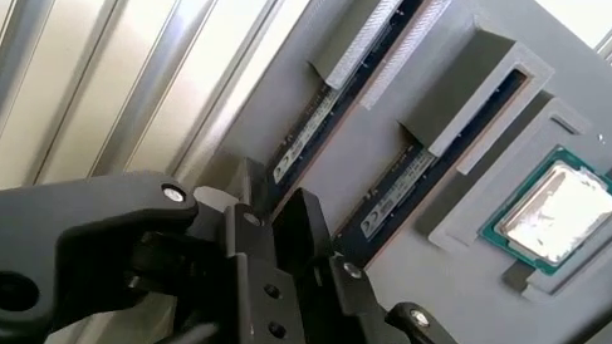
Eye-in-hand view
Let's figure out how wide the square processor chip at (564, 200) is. 3.6 cm
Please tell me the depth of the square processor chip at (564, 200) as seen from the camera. 16.0 cm
